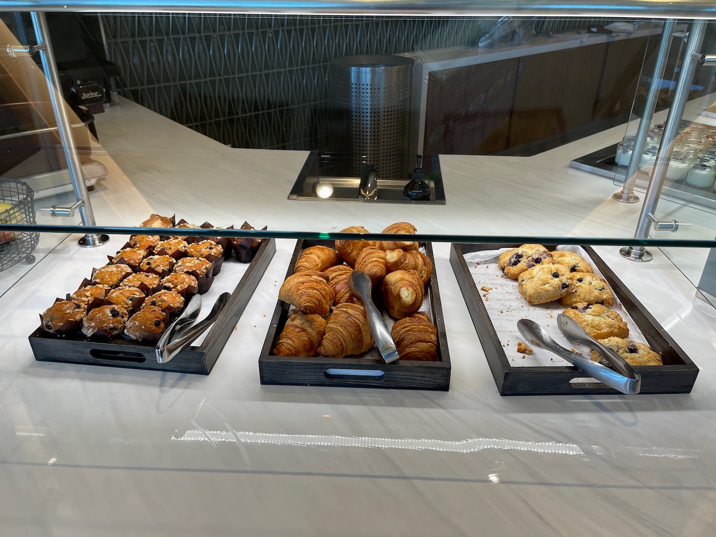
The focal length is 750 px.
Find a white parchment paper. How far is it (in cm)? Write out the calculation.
Pixel: (518, 309)
Endpoints: (465, 262), (644, 342)
Span in pixels = sqrt((644 - 465)^2 + (342 - 262)^2) = 196 px
Actual span: about 33.4 cm
Depth = focal length * actual span / span in pixels = 750 * 33.4 / 196 = 127.8 cm
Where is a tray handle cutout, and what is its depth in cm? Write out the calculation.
Pixel: (353, 374)
Endpoints: (323, 373), (384, 375)
Span in pixels = sqrt((384 - 323)^2 + (375 - 373)^2) = 61 px
Actual span: about 9.6 cm
Depth = focal length * actual span / span in pixels = 750 * 9.6 / 61 = 118.0 cm
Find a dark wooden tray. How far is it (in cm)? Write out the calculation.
Pixel: (145, 350)
Endpoints: (36, 359), (272, 257)
Span in pixels = sqrt((272 - 36)^2 + (359 - 257)^2) = 257 px
Actual span: about 41.3 cm
Depth = focal length * actual span / span in pixels = 750 * 41.3 / 257 = 120.5 cm
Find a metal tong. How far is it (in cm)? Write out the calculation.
Pixel: (581, 361)
Endpoints: (517, 322), (640, 388)
Span in pixels = sqrt((640 - 517)^2 + (388 - 322)^2) = 140 px
Actual span: about 20.2 cm
Depth = focal length * actual span / span in pixels = 750 * 20.2 / 140 = 108.2 cm
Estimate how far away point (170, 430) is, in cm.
112.2
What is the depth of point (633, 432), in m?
1.113
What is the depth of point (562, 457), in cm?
108.2
